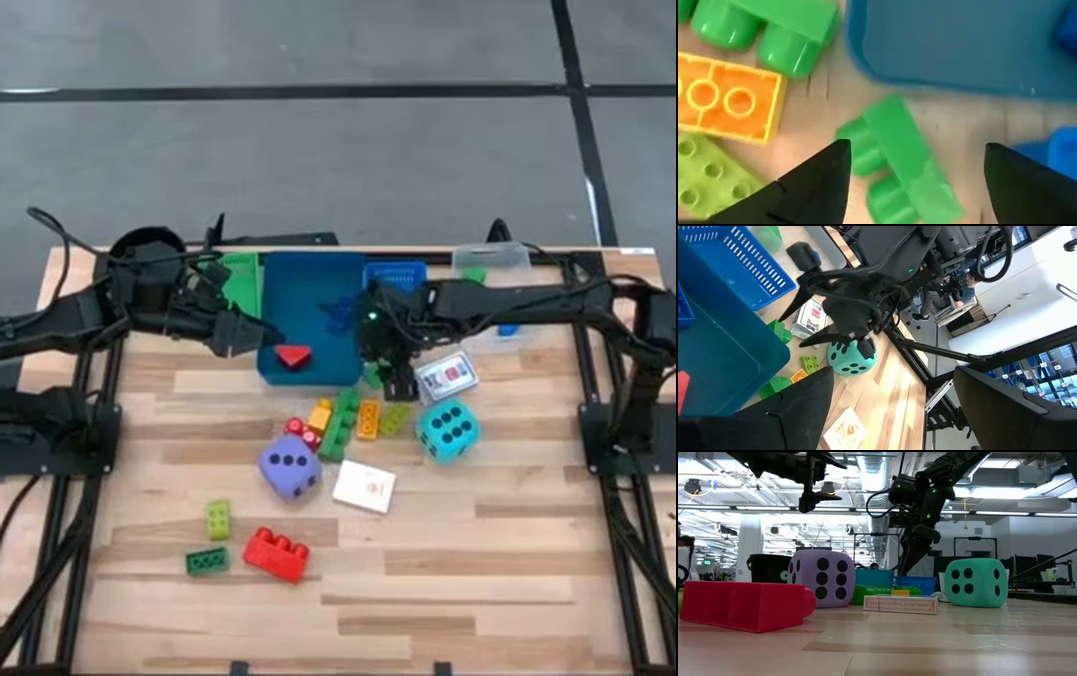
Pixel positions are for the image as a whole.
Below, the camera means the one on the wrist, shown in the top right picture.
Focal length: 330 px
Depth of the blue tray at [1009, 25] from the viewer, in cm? 18.3 centimeters
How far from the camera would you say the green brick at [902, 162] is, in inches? 6.0 inches
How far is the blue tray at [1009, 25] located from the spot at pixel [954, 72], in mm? 42 millimeters
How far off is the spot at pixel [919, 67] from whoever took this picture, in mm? 178 millimeters
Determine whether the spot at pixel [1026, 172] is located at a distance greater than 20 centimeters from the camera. nope
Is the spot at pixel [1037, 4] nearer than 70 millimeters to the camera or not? nope
